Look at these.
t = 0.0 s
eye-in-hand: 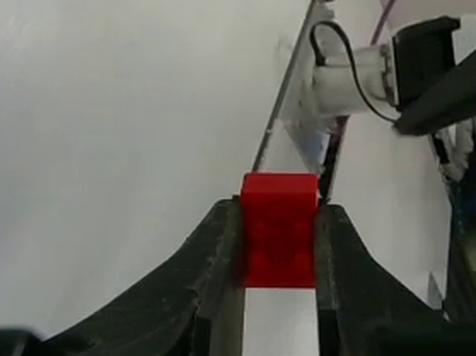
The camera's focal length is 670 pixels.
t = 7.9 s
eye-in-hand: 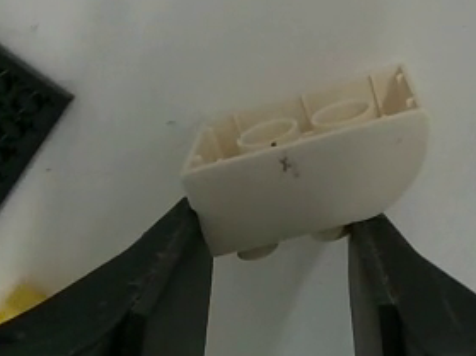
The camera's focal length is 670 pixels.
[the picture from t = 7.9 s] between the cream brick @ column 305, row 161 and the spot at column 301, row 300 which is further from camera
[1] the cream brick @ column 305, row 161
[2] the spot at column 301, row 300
2
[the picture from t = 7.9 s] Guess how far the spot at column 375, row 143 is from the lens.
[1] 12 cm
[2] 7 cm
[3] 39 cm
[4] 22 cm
1
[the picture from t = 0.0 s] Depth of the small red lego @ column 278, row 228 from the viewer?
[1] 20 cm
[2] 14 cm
2
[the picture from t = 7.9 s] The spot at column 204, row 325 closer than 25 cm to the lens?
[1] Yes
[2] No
1
